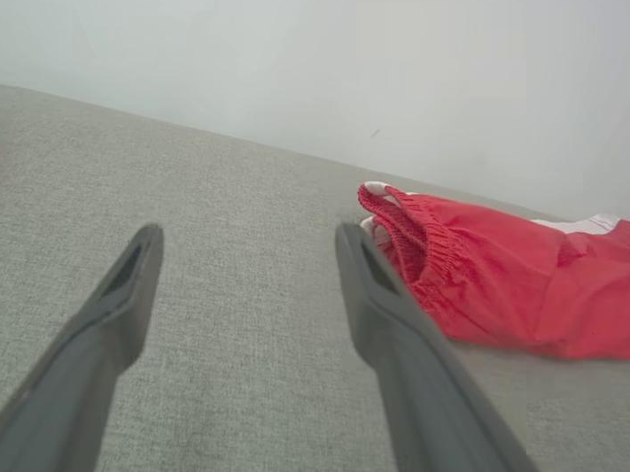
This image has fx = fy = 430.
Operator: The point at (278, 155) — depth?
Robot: About 17.3 inches
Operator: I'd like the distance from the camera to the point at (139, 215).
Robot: About 10.8 inches
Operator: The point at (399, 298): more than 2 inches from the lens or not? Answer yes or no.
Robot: Yes
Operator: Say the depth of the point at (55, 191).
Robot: About 10.4 inches
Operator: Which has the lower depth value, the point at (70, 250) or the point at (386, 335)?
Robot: The point at (386, 335)
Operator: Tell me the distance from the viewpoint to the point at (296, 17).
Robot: About 21.7 inches
